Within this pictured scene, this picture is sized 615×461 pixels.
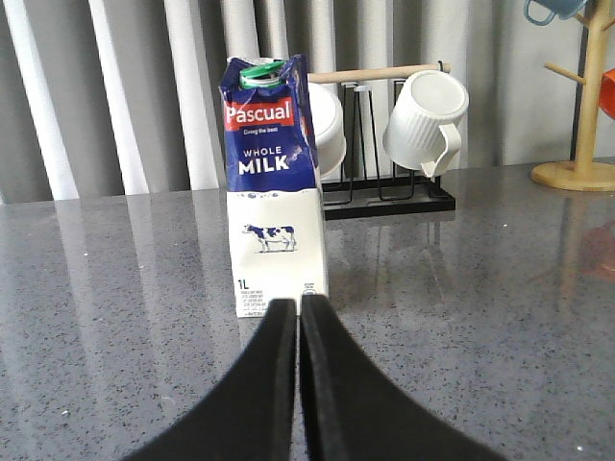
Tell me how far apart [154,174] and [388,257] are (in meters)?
0.45

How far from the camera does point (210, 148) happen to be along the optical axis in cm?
74.4

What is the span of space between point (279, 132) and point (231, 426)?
0.28m

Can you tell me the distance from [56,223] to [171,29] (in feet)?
1.04

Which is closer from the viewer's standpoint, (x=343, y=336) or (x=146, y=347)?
(x=343, y=336)

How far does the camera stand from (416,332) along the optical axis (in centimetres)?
34.9

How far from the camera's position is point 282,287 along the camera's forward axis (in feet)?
1.21

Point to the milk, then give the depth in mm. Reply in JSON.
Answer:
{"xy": [274, 192], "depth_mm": 335}

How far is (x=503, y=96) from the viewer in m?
0.78

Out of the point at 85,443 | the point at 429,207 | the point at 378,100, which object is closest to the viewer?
the point at 85,443

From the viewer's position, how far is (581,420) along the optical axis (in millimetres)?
261

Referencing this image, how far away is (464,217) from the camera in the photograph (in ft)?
1.86

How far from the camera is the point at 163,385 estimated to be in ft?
1.03

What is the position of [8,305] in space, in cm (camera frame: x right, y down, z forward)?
(-27.4, 8.8, 43.5)

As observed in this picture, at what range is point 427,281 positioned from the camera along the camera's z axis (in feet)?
1.38

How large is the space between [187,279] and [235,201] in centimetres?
15.7

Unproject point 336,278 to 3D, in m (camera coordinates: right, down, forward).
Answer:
(0.027, 0.064, 0.438)

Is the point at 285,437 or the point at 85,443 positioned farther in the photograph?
the point at 85,443
